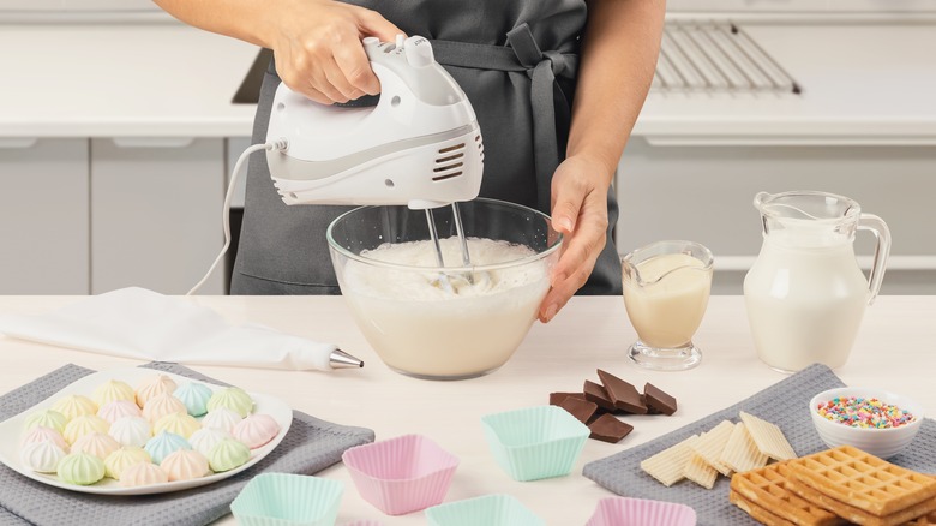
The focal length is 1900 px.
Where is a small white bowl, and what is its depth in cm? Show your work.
Position in the image: (867, 435)
Opposite edges: (810, 416), (918, 429)
Apparent size = √((918 − 810)² + (429 − 416)²) = 109 px
True size ≈ 8.8 cm
Distance from the camera = focal length × true size ÷ apparent size = 1900 × 8.8 ÷ 109 = 153.4 cm
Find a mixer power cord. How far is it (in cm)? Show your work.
Position in the image: (229, 197)
Opposite edges: (191, 294), (264, 143)
Apparent size = √((264 − 191)² + (294 − 143)²) = 168 px
True size ≈ 15.2 cm
Distance from the camera = focal length × true size ÷ apparent size = 1900 × 15.2 ÷ 168 = 171.9 cm
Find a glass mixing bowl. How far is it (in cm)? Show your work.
Position in the image: (448, 293)
Opposite edges: (340, 284), (549, 284)
Apparent size = 549 − 340 = 209 px
True size ≈ 18.6 cm
Distance from the camera = focal length × true size ÷ apparent size = 1900 × 18.6 ÷ 209 = 169.1 cm
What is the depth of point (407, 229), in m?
1.826
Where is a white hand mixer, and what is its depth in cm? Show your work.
Position in the image: (378, 145)
Opposite edges: (232, 174), (477, 126)
Apparent size = √((477 − 232)² + (174 − 126)²) = 250 px
True size ≈ 21.5 cm
Distance from the camera = focal length × true size ÷ apparent size = 1900 × 21.5 ÷ 250 = 163.4 cm
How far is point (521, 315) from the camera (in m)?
1.692
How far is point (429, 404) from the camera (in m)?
1.659
